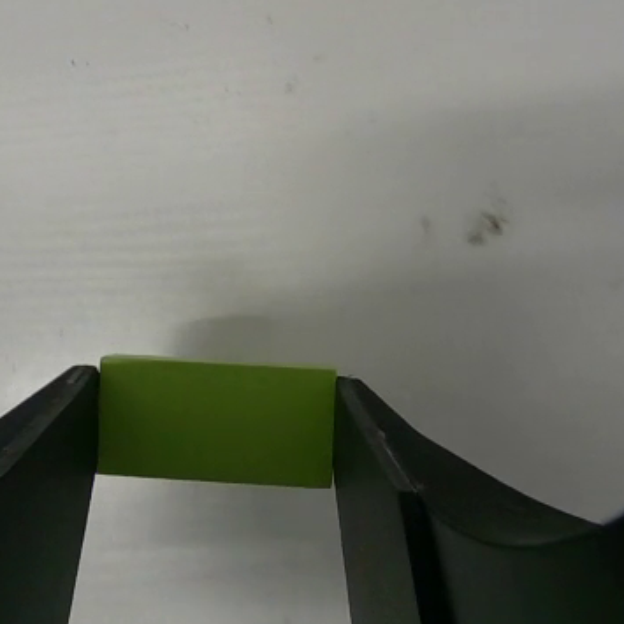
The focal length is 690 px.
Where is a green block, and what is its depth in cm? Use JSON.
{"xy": [252, 424], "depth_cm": 14.4}
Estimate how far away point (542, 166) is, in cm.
17.9
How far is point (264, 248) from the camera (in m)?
0.189
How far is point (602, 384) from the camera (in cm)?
17.8
